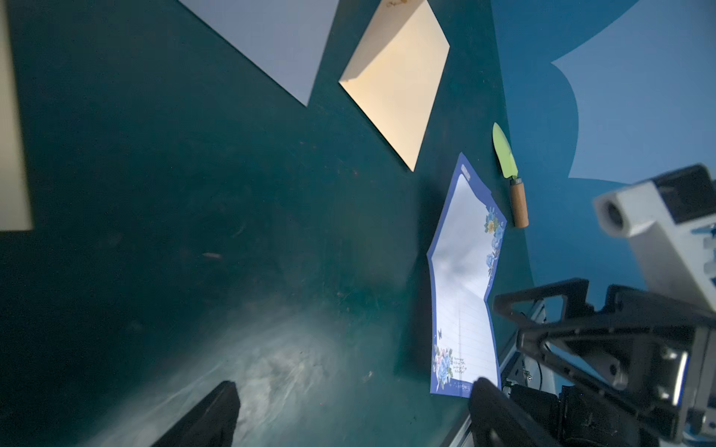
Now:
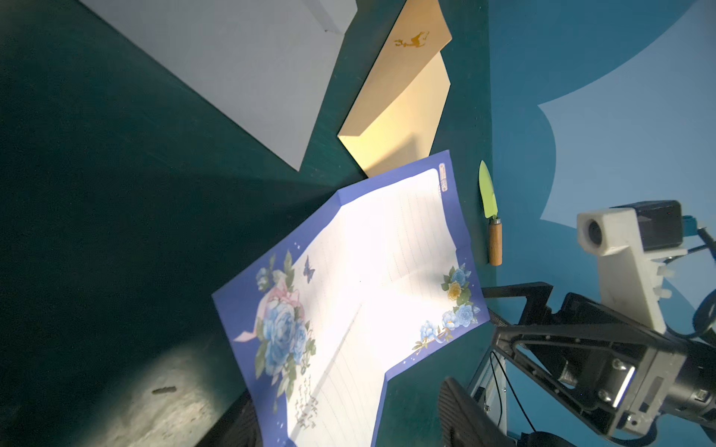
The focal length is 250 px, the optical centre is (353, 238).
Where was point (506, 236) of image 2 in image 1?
[530, 199]
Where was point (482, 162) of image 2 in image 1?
[495, 124]
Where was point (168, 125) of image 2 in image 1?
[203, 58]
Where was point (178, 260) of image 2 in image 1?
[216, 161]
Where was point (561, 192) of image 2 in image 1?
[586, 146]
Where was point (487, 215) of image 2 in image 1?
[506, 175]
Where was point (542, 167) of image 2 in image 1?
[562, 123]
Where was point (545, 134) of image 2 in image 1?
[561, 89]
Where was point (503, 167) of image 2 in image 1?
[521, 131]
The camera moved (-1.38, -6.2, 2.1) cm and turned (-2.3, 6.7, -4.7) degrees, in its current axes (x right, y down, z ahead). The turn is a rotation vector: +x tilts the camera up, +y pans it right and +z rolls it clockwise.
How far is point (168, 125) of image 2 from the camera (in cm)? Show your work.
Match in image 1: (203, 58)
Lens distortion: small, but non-square pixels can throw off triangulation
Depth by eye ≈ 10.3 cm
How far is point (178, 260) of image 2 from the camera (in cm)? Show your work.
Match in image 1: (216, 161)
Lens distortion: small
With the camera's turn undone = (216, 161) rotated by (2.3, -6.7, 4.7) degrees = (181, 130)
Parallax in y = 130 − 260 = -130 px
Pixels from centre = 130 − 238 = -108 px
Depth = (focal length × move down − pixels from centre × move ahead) ÷ parallax = (250 × (-6.2) − (-108) × 2.1) ÷ (-130) = (-1550 − (-226.8)) ÷ (-130) = -1323.2 ÷ (-130) = 10.2 cm
